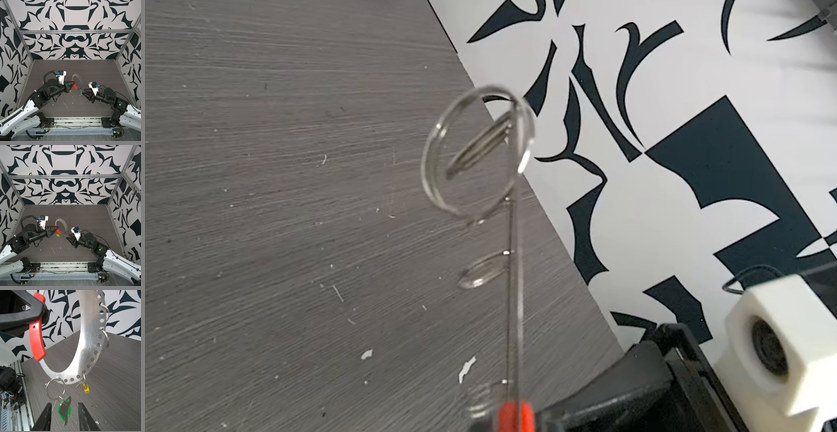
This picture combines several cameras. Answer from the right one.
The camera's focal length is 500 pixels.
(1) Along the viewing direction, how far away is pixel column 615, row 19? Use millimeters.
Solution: I'd say 712 mm.
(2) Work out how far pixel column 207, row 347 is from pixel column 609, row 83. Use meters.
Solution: Just about 0.595 m.
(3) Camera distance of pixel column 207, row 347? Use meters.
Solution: Depth: 0.374 m.
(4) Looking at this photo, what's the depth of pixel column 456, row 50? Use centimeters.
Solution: It's 89.0 cm away.
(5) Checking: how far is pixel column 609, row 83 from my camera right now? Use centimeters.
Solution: About 73.7 cm.
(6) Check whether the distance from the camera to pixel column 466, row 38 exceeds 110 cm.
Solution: no
